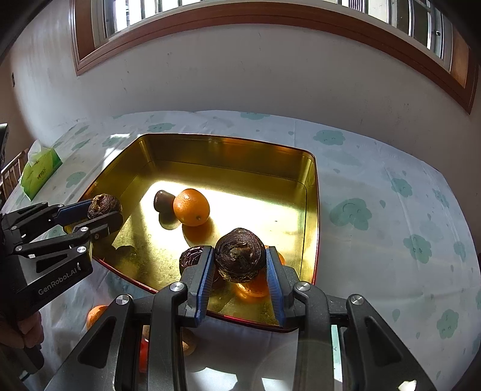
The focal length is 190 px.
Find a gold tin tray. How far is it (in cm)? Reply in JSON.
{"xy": [258, 186], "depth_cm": 22.3}
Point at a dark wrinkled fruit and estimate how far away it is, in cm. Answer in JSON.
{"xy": [239, 250], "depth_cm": 10.9}
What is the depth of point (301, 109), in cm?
43.1
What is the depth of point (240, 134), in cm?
31.2
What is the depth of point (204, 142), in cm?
22.1
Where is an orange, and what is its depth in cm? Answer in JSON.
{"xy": [191, 205], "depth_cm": 16.6}
